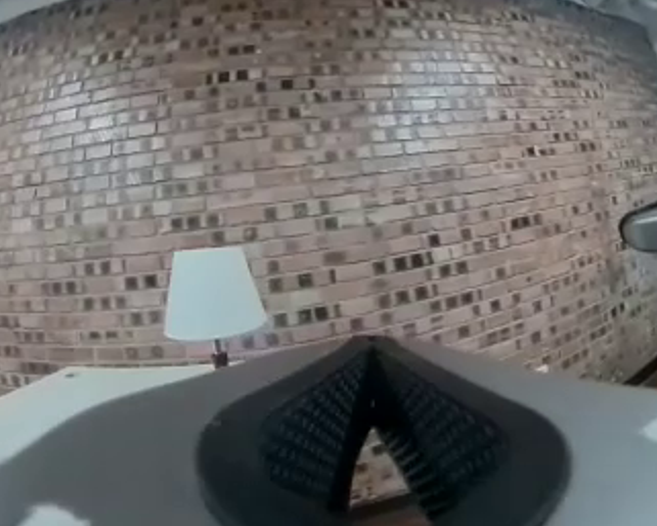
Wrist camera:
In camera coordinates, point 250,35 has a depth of 101.5cm.
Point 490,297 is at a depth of 113.3cm.
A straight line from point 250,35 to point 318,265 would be 95.1cm long.
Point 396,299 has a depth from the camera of 110.1cm.
